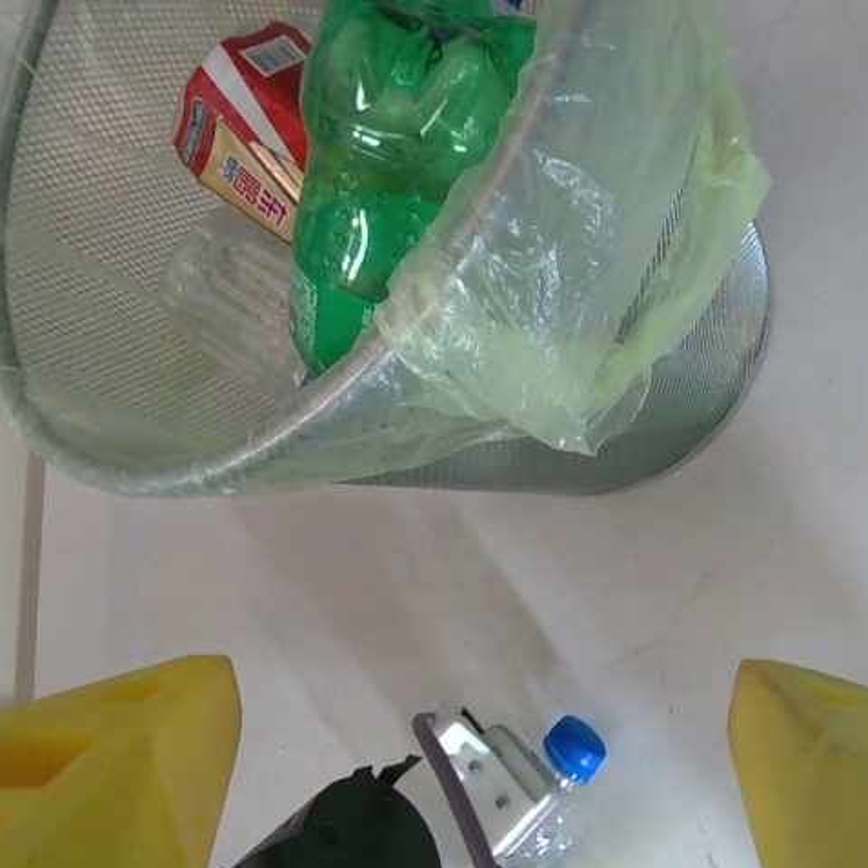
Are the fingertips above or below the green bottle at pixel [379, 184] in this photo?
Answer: below
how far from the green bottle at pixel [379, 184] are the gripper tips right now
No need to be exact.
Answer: 5 inches
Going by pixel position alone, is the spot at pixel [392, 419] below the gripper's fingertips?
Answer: no
